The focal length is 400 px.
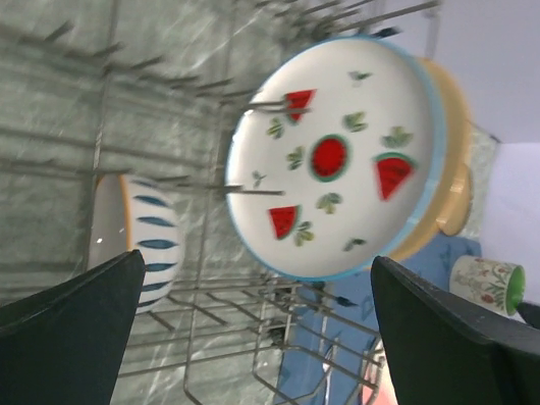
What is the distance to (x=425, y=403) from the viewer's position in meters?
0.093

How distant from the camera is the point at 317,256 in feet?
1.060

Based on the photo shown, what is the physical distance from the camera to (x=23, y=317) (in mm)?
84

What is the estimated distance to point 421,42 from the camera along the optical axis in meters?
0.566

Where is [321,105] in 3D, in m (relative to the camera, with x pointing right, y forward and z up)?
(0.046, 0.355, 0.085)

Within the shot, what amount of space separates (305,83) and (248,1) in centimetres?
14.6

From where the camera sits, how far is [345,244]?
312 millimetres

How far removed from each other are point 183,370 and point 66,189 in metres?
0.230

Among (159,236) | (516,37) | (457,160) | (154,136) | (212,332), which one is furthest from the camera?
(516,37)

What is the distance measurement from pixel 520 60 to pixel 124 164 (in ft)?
1.784

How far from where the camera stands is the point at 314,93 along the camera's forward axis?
362 mm

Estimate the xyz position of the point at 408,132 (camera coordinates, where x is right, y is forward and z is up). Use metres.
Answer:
(0.103, 0.297, 0.052)

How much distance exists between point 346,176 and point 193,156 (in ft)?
0.562

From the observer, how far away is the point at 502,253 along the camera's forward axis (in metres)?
0.892

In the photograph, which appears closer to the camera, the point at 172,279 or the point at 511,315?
the point at 172,279

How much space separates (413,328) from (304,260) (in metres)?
0.227

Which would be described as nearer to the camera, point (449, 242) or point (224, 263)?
point (224, 263)

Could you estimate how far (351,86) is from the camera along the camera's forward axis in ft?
1.109

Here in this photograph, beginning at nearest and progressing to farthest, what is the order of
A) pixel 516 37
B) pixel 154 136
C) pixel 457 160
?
pixel 457 160
pixel 154 136
pixel 516 37

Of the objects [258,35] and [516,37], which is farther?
[516,37]

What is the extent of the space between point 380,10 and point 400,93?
257mm

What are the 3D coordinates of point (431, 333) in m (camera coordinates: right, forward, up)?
(0.038, 0.091, -0.030)

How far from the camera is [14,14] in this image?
0.308 metres
